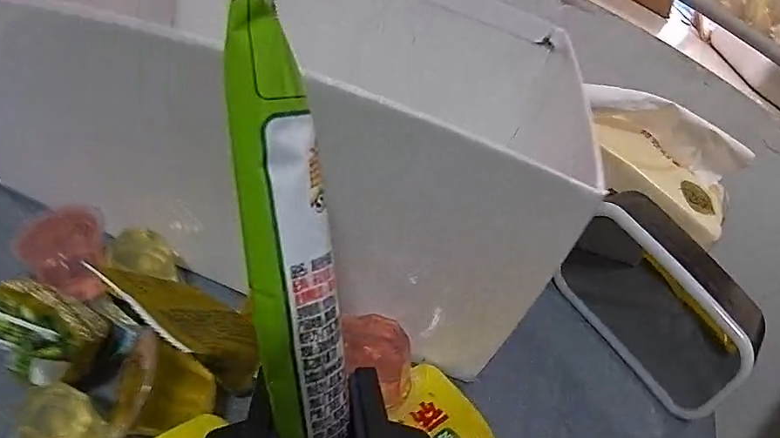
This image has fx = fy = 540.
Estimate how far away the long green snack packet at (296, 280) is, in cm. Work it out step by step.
Physical size ≈ 1.6 cm
Endpoints: (248, 287), (335, 275)
Size in pixels = √((335 - 248)² + (287 - 275)²) = 88 px
Depth = focal length × physical size / size in pixels = 540 × 1.6 / 88 = 9.8 cm
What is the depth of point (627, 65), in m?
0.41
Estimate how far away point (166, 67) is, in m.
0.19
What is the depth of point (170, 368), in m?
0.19
